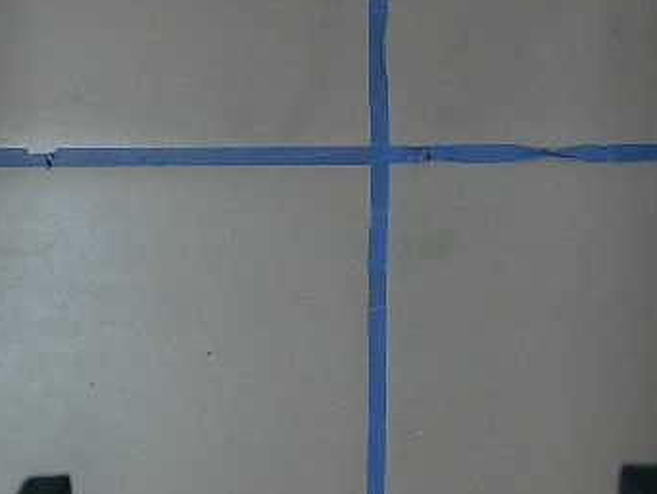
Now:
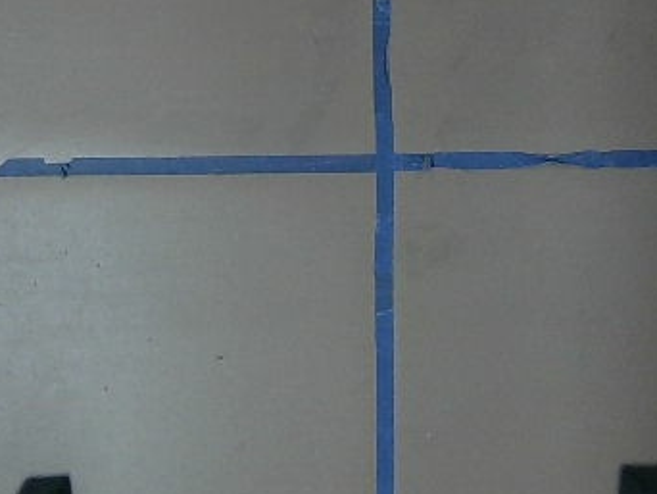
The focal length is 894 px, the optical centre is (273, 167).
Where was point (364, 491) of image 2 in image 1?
[355, 488]
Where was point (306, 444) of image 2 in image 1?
[296, 442]
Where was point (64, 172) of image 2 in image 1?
[49, 162]
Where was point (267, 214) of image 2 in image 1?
[259, 207]
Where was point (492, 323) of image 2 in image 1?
[488, 320]
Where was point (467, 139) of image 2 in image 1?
[465, 131]
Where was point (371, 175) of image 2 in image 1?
[365, 168]
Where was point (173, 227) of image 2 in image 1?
[161, 220]
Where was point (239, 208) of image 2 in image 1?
[229, 201]
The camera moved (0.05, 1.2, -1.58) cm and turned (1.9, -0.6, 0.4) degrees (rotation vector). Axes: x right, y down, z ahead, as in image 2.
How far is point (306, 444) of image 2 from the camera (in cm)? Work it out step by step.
In image 1: (296, 442)
Lens distortion: small
With the camera's turn undone = (296, 442) rotated by (-1.9, 0.6, -0.4) degrees = (308, 475)
Parallax in y = 475 − 444 = 31 px
Pixels from centre = 475 − 167 = 308 px
Depth = (focal length × move down − pixels from centre × move ahead) / parallax = (894 × 1.2 − 308 × (-1.58)) / 31 = (1072.8 − (-486.64)) / 31 = 1559.44 / 31 = 50.3 cm
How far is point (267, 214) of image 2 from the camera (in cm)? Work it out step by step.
In image 1: (259, 207)
Lens distortion: small
With the camera's turn undone = (259, 207) rotated by (-1.9, 0.6, -0.4) degrees = (269, 237)
Parallax in y = 237 − 214 = 23 px
Pixels from centre = 237 − 167 = 70 px
Depth = (focal length × move down − pixels from centre × move ahead) / parallax = (894 × 1.2 − 70 × (-1.58)) / 23 = (1072.8 − (-110.6)) / 23 = 1183.4 / 23 = 51.5 cm
